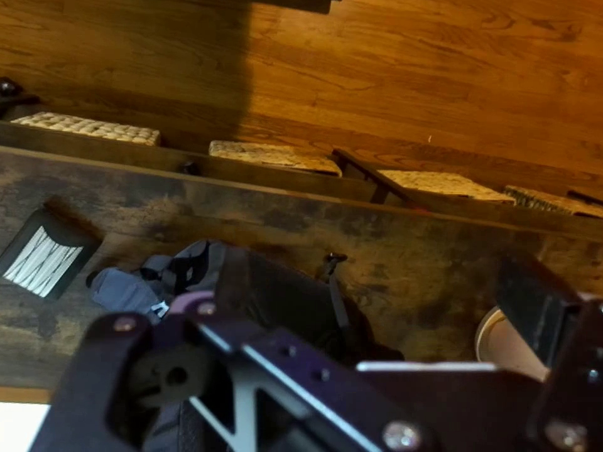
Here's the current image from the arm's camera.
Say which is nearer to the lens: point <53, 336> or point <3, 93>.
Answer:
point <53, 336>
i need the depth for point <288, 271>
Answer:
64.9 centimetres
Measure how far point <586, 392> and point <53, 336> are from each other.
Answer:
72.0 centimetres
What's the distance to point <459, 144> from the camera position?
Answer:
155.3 centimetres
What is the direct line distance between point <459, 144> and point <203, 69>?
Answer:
85.9 centimetres
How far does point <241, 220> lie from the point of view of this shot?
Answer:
65.9 centimetres
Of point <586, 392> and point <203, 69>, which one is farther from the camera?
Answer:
point <203, 69>
